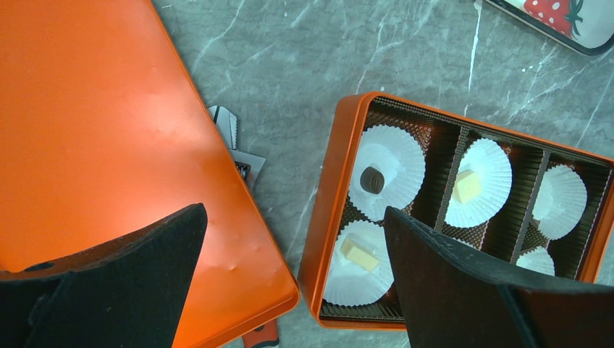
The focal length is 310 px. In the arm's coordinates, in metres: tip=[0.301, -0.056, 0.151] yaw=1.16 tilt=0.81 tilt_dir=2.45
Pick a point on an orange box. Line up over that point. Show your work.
Orange box: at (444, 132)
Where the gripper would land: (257, 179)
Error right in the image ≈ 0.174 m
Error up in the image ≈ 0.043 m
Image right, in the arm's axes = (cos(yaw), sin(yaw)) = (cos(1.16), sin(1.16)) = (0.399, 0.917)
Image up, in the arm's axes = (-sin(yaw), cos(yaw)) = (-0.917, 0.399)
Move = error right × image right + error up × image up = 0.174 × (0.399, 0.917) + 0.043 × (-0.917, 0.399) = (0.030, 0.177) m
Goal = tip + move = (0.301, -0.056) + (0.030, 0.177) = (0.331, 0.121) m
Length of the move = √(0.030² + 0.177²) = 0.180 m
Lined up already (within 0.02 m)? 0.180 ≥ 0.02, so no
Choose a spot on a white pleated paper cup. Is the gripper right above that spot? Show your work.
White pleated paper cup: at (357, 286)
Where the gripper would land: (257, 179)
Error right in the image ≈ 0.096 m
Error up in the image ≈ -0.107 m
Image right, in the arm's axes = (cos(yaw), sin(yaw)) = (cos(1.16), sin(1.16)) = (0.399, 0.917)
Image up, in the arm's axes = (-sin(yaw), cos(yaw)) = (-0.917, 0.399)
Move = error right × image right + error up × image up = 0.096 × (0.399, 0.917) + (-0.107) × (-0.917, 0.399) = (0.136, 0.045) m
Goal = tip + move = (0.301, -0.056) + (0.136, 0.045) = (0.437, -0.011) m
Length of the move = √(0.136² + 0.045²) = 0.143 m
Lined up (within 0.02 m)? 0.143 ≥ 0.02, so no
